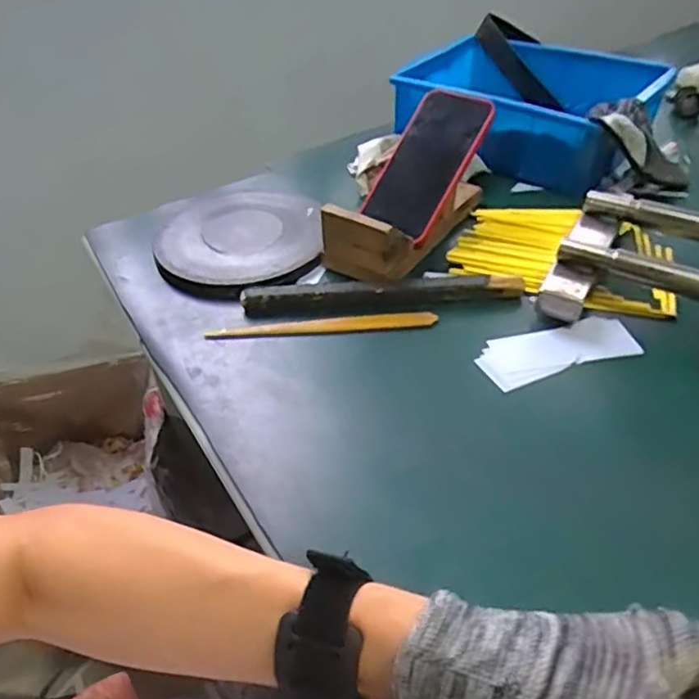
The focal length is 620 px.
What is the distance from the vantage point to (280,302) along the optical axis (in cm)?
59.4

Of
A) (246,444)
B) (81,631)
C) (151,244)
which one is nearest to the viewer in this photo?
(81,631)

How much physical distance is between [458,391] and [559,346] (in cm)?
10.8

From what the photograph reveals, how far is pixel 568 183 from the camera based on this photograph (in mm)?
760

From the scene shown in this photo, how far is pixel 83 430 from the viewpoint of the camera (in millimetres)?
1073

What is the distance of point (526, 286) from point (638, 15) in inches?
58.82

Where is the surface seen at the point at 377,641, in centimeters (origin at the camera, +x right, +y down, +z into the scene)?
(1.1, 10.9, 22.5)

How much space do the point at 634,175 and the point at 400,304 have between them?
13.64 inches

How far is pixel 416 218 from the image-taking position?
2.060 ft

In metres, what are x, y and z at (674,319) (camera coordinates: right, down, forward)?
(0.285, -0.025, 0.578)

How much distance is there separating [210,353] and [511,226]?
13.90 inches

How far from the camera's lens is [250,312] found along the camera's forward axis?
0.60 metres

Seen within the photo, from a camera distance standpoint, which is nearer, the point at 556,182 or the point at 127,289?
the point at 127,289

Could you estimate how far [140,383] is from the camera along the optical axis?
1044 millimetres

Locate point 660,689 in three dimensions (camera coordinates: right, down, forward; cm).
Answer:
(10.0, 11.0, 20.1)

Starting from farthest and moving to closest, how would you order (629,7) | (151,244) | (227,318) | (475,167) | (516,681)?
(629,7) > (475,167) > (151,244) > (227,318) > (516,681)

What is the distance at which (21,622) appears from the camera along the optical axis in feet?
0.87

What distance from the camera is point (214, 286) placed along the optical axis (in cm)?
61.1

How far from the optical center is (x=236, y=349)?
0.56 meters

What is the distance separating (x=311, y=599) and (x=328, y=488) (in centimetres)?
20.2

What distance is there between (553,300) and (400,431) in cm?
18.7

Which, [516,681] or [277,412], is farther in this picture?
[277,412]

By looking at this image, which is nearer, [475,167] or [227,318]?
[227,318]
